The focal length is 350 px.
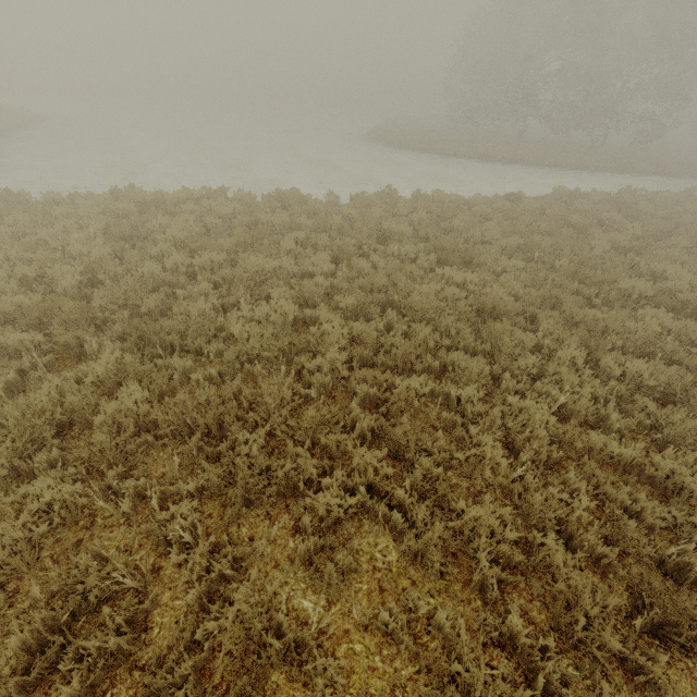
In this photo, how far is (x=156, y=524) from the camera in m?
3.29

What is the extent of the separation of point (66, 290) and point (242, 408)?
14.9ft

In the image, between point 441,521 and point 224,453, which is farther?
point 224,453

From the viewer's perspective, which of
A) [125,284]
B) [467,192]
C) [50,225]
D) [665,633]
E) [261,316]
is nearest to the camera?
[665,633]

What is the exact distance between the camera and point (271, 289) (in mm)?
7184

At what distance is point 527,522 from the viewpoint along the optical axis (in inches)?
146

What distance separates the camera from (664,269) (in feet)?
28.5

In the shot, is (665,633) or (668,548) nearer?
(665,633)

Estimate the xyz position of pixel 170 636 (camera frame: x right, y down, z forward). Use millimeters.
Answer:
(-1444, 2336, 2826)

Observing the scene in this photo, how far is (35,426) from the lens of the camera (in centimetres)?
393

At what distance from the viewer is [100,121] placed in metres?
30.1

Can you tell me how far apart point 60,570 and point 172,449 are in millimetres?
1413

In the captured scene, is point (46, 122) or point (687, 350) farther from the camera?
point (46, 122)

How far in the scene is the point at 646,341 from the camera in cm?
666

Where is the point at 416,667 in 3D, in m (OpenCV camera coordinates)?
(0.54, 2.54, 2.77)

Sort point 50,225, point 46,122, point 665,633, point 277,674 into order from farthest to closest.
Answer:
point 46,122, point 50,225, point 665,633, point 277,674

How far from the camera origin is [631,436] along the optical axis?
4.88 metres

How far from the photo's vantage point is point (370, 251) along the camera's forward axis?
923cm

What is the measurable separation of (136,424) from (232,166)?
19.4 m
